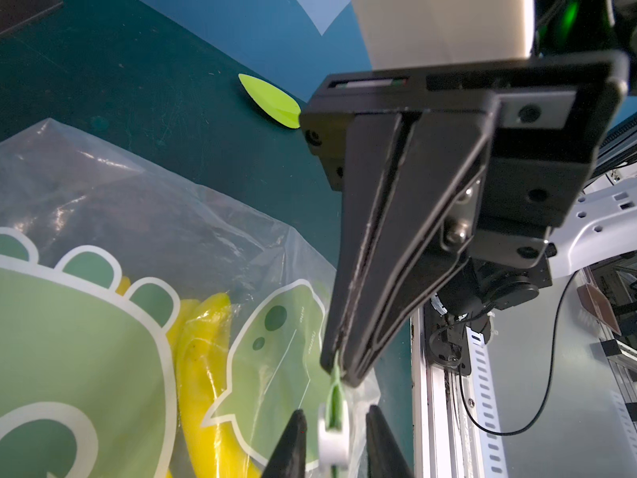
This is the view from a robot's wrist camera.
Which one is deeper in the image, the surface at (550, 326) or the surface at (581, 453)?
the surface at (550, 326)
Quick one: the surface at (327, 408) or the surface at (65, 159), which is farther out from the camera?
the surface at (65, 159)
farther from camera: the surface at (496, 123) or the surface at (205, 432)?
the surface at (205, 432)
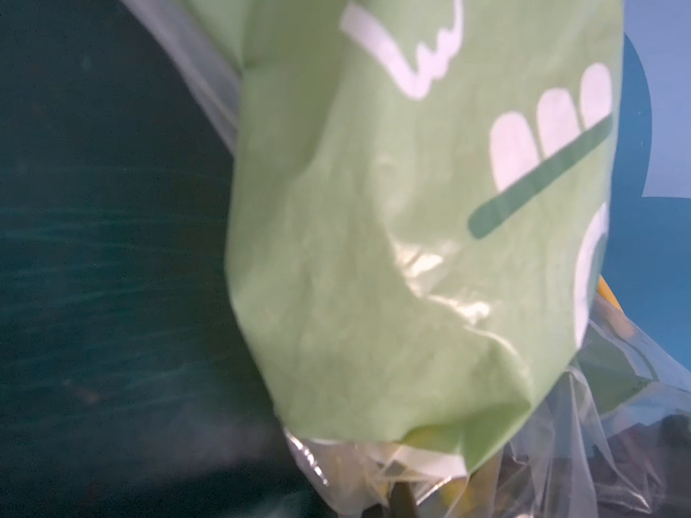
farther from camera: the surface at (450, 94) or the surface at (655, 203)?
the surface at (655, 203)
